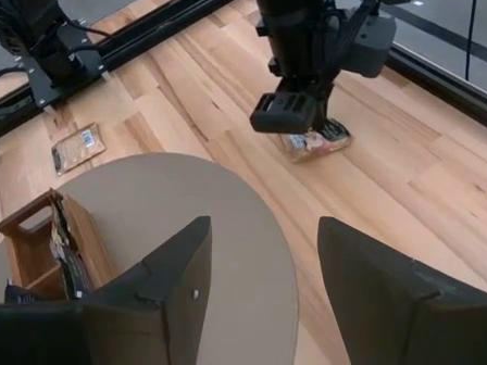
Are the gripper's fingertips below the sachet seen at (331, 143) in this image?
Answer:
Yes.
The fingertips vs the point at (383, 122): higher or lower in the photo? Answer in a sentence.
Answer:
The fingertips are lower in the photo.
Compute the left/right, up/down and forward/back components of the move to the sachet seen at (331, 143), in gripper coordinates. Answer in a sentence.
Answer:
In the tool frame, the offset from the fingertips to the sachet seen at (331, 143) is 9.7 centimeters to the right, 5.4 centimeters down and 28.5 centimeters forward.
